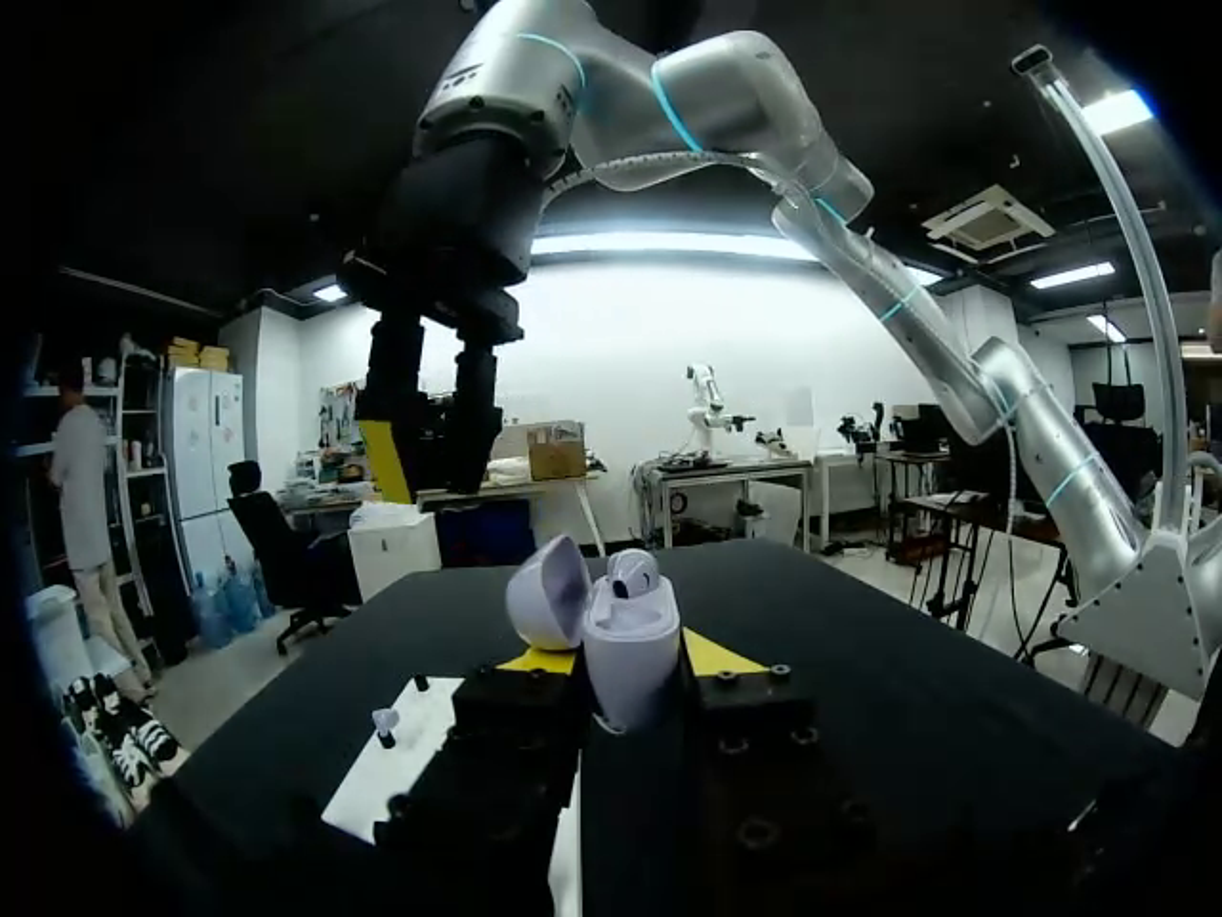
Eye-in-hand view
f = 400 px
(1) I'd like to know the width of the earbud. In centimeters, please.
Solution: Measured across, the earbud comes to 1.4 centimetres.
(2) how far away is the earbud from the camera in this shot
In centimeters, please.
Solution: The distance from the camera to the earbud comes out to 10.7 centimetres.
